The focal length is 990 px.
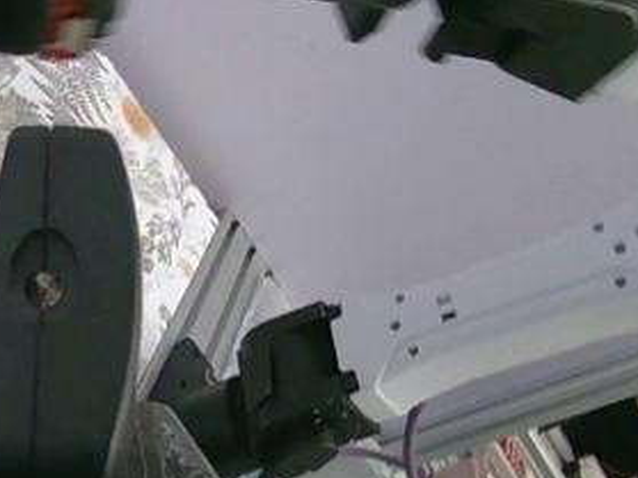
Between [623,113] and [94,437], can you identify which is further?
[623,113]

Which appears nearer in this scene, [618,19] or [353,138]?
[618,19]

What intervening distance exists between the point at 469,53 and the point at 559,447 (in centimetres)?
121.0

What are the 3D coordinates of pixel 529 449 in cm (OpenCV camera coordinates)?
(26.6, 27.7, 136.2)

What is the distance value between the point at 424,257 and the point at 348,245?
0.067m

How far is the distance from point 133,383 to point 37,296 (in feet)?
0.041

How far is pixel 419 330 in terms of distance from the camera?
0.566 meters

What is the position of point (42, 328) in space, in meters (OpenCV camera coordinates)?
(-0.023, 0.008, 0.081)

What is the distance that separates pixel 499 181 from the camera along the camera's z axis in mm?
891

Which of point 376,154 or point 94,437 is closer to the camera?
point 94,437

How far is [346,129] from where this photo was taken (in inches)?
34.72

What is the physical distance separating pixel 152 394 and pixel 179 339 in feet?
0.271

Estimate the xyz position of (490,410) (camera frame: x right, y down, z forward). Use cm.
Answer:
(14.8, 15.5, 92.7)

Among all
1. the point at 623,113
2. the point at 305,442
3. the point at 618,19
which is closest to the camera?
the point at 618,19

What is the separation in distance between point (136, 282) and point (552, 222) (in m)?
0.847

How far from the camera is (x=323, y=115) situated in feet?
2.881

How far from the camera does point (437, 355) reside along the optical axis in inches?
21.92

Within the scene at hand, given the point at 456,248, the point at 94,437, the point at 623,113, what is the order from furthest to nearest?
the point at 456,248
the point at 623,113
the point at 94,437

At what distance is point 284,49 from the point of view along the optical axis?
0.854 m

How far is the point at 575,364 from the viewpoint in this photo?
913 millimetres

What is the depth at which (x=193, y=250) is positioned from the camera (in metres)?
0.825

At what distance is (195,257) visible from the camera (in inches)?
32.51

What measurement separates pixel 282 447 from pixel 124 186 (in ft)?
1.682
